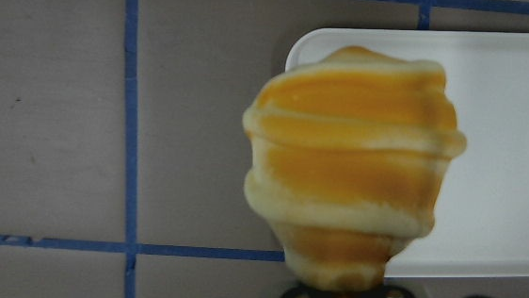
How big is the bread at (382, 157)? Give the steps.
Real span: about 5.8 cm
Edges: (254, 210), (456, 127)
Span in pixels = sqrt((456 - 254)^2 + (210 - 127)^2) = 218 px
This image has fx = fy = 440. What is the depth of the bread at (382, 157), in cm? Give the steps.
Depth = focal length * real span / span in pixels = 440 * 5.8 / 218 = 11.7 cm
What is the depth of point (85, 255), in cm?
39.2
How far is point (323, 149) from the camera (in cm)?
11.3
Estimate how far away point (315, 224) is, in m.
0.109
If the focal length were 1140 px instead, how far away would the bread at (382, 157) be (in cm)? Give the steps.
Depth = focal length * real span / span in pixels = 1140 * 5.8 / 218 = 30.3 cm
